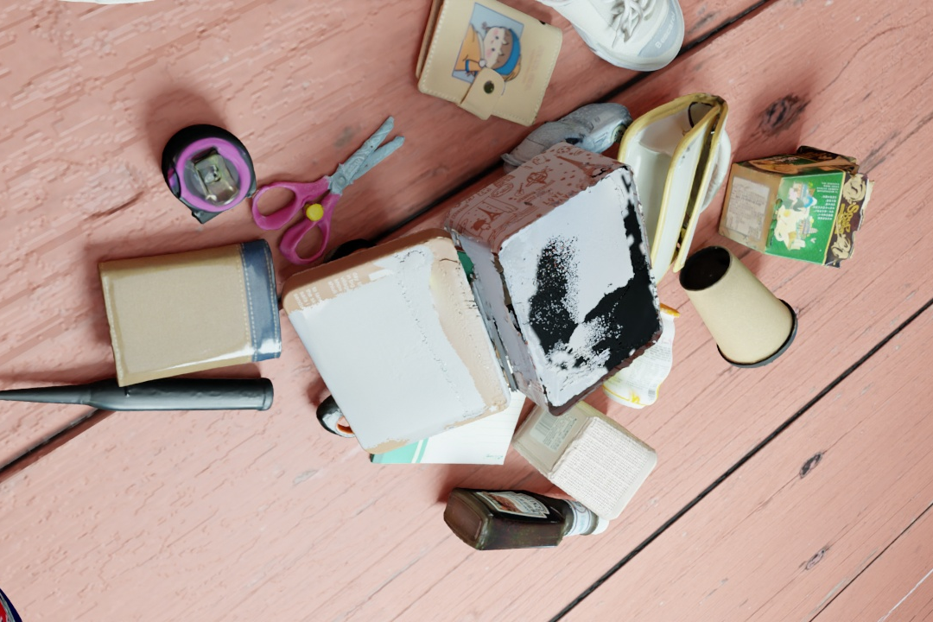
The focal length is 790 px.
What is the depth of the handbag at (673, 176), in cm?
73.3
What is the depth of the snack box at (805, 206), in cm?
82.5
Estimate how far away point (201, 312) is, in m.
0.542
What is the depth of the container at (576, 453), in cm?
80.4
